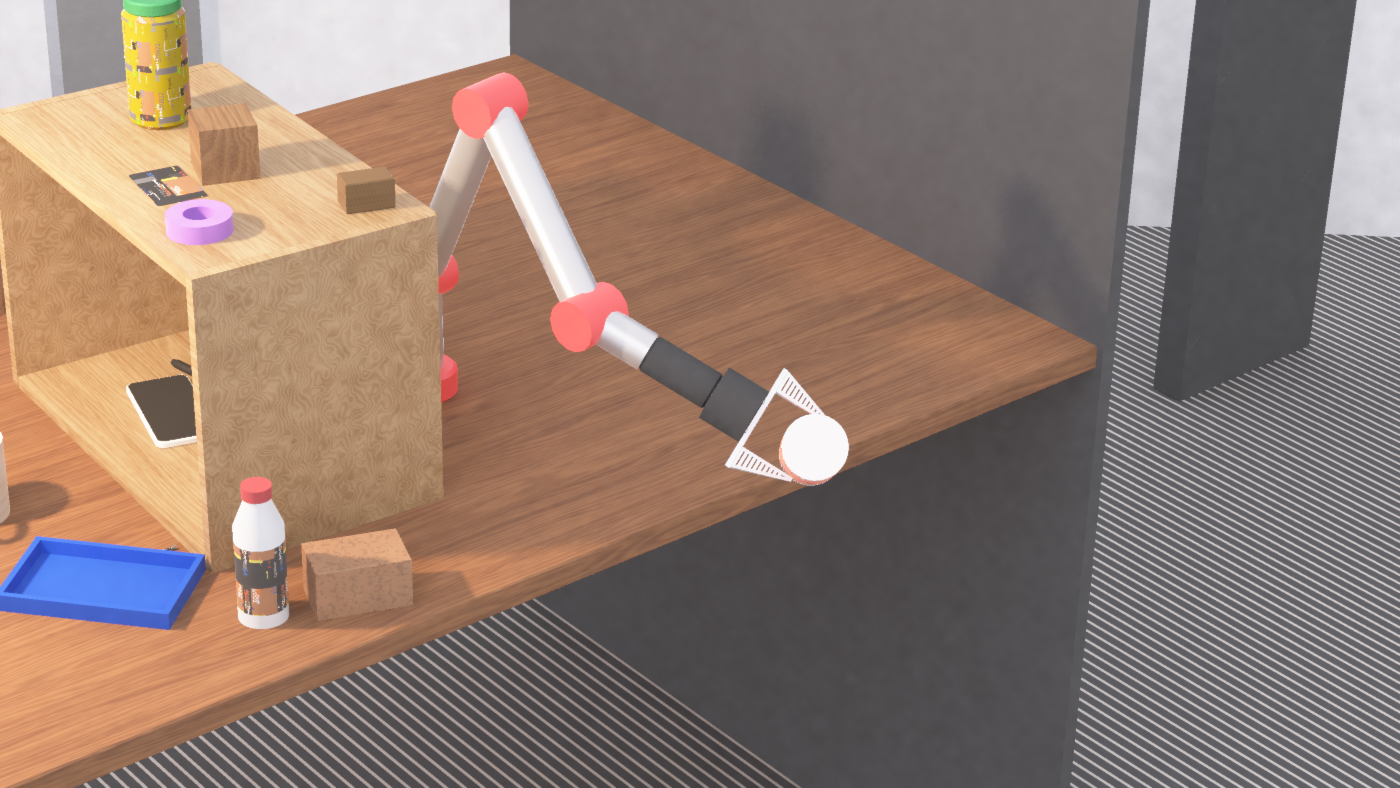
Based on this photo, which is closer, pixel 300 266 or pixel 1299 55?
pixel 300 266

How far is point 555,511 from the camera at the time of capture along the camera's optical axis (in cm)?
303.2

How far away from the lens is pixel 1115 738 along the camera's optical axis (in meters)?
4.27

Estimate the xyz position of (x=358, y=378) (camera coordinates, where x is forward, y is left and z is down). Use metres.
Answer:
(2.919, 0.347, -0.016)

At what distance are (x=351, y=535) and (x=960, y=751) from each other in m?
1.23

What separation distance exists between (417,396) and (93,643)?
1.385 feet

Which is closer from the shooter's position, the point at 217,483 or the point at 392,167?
the point at 217,483

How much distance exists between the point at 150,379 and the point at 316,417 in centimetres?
40.8

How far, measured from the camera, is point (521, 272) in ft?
11.60

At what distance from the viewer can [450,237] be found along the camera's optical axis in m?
3.13

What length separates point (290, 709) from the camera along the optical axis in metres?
4.29

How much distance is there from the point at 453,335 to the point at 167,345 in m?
0.33

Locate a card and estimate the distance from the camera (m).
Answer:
(167, 185), 2.941 m

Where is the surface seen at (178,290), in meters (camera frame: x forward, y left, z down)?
(3.320, 0.602, -0.119)

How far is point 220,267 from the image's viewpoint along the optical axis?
109.34 inches

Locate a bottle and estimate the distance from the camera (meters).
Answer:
(260, 557), 2.783 meters

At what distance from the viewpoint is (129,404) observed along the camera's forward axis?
318.9 cm

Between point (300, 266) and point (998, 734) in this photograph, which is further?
point (998, 734)

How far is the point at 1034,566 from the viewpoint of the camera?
3.60m
